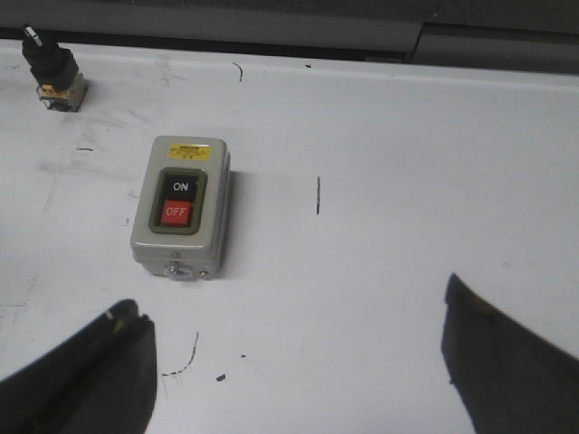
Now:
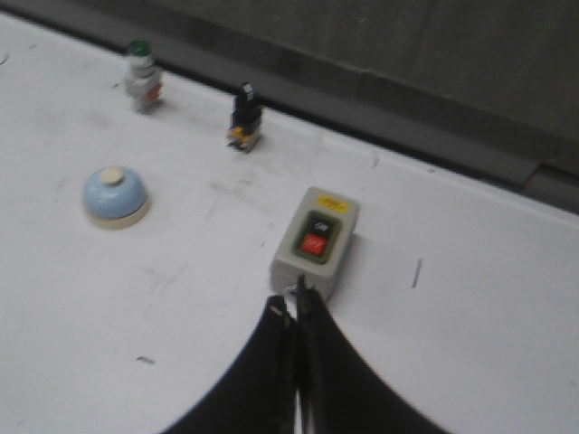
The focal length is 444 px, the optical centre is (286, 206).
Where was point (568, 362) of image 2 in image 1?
[496, 240]
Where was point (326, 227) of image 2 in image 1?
[187, 185]
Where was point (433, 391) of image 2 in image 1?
[363, 328]
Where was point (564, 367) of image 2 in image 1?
[493, 248]
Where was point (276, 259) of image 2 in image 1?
[134, 245]
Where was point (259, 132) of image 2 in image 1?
[82, 79]
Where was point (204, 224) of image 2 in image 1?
[43, 223]
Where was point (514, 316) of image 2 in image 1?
[430, 208]
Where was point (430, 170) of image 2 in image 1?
[307, 65]
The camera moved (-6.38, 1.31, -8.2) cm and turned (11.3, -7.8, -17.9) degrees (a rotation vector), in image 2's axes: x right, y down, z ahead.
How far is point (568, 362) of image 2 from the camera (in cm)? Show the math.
In image 1: (496, 240)
Lens distortion: small
Corrected for the turn = (496, 240) rotated by (-11.3, 7.8, 17.9) degrees = (550, 419)
Parallax in y = 419 − 362 = 57 px
Pixels from centre = 419 − 206 = 213 px
Depth = (focal length × move down − pixels from centre × move ahead) ÷ parallax = (444 × 1.31 − 213 × (-8.2)) ÷ 57 = (581.64 − (-1746.6)) ÷ 57 = 2328.24 ÷ 57 = 40.8 cm
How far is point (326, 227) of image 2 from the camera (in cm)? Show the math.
In image 1: (187, 185)
Lens distortion: small
Corrected for the turn = (187, 185) rotated by (-11.3, 7.8, 17.9) degrees = (245, 251)
Parallax in x = 245 − 326 = -81 px
Pixels from centre = 245 − 286 = -41 px
Depth = (focal length × move right − pixels from centre × move ahead) ÷ parallax = (444 × (-6.38) − (-41) × (-8.2)) ÷ (-81) = (-2832.72 − 336.2) ÷ (-81) = -3168.92 ÷ (-81) = 39.1 cm
